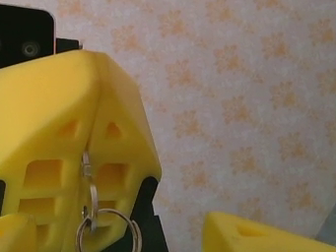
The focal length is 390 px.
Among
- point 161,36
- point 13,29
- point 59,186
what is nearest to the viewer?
point 59,186

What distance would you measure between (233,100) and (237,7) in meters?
0.18

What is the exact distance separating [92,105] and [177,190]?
25.51 inches

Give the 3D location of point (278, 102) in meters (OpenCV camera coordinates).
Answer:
(0.202, -0.045, 0.743)

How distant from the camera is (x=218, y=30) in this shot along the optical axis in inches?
28.47

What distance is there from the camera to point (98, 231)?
0.12m

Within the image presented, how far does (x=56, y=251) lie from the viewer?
0.382 ft

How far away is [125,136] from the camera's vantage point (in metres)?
0.10

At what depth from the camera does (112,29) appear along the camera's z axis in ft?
2.29

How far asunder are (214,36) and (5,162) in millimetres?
669

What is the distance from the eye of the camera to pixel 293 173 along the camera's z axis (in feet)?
2.46

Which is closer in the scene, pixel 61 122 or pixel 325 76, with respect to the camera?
pixel 61 122

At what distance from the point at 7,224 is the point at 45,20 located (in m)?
0.13

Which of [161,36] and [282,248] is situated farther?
[161,36]

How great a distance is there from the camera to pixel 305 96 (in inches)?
29.50

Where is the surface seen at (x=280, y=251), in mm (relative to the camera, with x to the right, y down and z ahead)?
(21, 23, 78)

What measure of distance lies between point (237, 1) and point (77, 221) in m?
0.68

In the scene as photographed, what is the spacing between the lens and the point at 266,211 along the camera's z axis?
0.75 metres

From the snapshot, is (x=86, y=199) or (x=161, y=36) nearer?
(x=86, y=199)

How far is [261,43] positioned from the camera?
735mm

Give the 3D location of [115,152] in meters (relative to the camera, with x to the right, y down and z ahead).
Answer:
(-0.014, 0.007, 0.102)

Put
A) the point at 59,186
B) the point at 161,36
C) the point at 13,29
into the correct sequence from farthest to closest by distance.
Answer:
1. the point at 161,36
2. the point at 13,29
3. the point at 59,186

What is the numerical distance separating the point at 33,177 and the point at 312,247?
65mm
